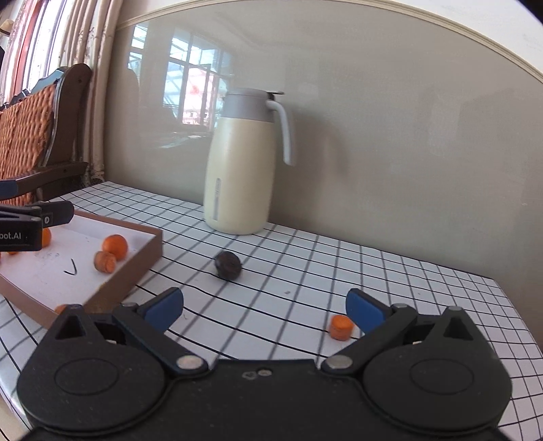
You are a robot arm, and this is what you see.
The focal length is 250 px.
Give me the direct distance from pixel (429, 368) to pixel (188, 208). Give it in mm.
The distance is about 581 millimeters.

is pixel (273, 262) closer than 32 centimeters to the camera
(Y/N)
N

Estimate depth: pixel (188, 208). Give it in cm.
Somewhere near 57.8 centimeters.

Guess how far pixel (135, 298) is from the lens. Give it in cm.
It's about 28.2 centimeters away.

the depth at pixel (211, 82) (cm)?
53.8 centimeters or so.

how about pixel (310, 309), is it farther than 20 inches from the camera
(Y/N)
N

